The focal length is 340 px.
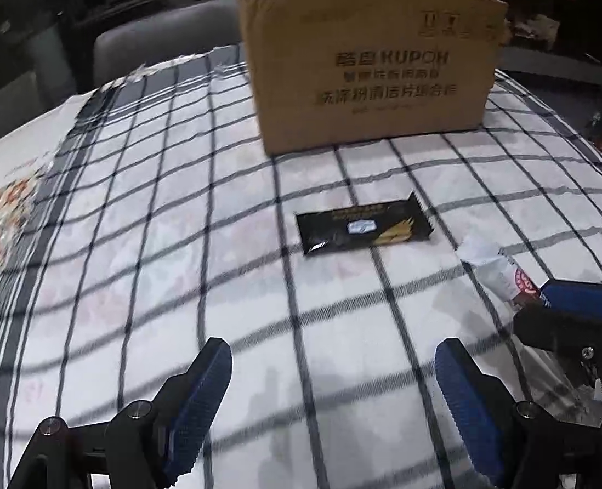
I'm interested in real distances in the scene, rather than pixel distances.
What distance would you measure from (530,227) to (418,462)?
0.650 ft

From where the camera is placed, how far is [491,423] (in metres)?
0.063

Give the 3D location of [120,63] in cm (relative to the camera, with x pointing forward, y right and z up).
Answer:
(58.6, -40.5, 39.4)

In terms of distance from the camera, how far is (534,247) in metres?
0.211

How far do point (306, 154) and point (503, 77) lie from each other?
37.9 centimetres

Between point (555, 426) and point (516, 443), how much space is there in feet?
0.037

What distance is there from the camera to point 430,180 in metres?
0.266

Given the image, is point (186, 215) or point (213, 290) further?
point (186, 215)

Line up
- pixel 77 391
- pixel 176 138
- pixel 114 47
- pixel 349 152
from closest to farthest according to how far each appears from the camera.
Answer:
pixel 77 391
pixel 349 152
pixel 176 138
pixel 114 47

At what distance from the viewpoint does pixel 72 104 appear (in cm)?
54.2

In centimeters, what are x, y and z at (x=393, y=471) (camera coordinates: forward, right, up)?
(13.5, 4.3, -11.2)

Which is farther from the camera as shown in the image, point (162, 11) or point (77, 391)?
point (162, 11)

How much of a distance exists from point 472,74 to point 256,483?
1.164 feet

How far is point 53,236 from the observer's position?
27.5cm

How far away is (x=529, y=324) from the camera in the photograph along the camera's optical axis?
109mm

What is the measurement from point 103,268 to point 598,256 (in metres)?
0.405

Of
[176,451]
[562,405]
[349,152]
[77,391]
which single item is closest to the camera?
[176,451]

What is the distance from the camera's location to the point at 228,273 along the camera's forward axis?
0.224m

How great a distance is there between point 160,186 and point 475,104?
0.318 metres

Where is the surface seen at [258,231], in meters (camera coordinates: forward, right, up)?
(0.246, -0.031, 0.010)

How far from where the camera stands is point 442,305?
0.192 m

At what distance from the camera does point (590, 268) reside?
19.1 cm
